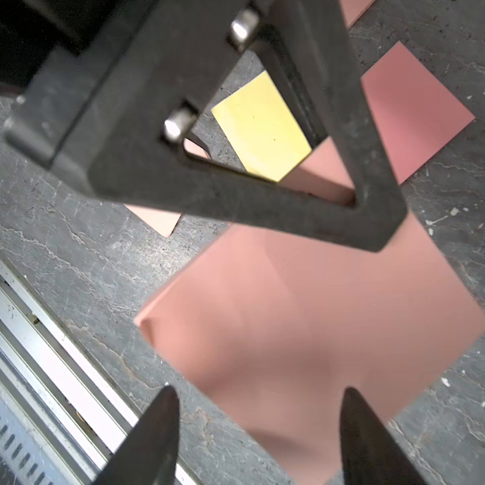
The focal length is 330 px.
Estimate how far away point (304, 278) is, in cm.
9.9
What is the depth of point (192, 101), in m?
0.064
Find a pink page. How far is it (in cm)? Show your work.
Pixel: (288, 319)
Edges: (221, 407), (417, 221)
Apparent size = sqrt((417 - 221)**2 + (407 - 221)**2) = 270 px
Physical size ~ 8.0 cm
Distance = focal length * physical size / apparent size = 330 * 8.0 / 270 = 9.8 cm
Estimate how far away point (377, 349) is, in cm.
10.6
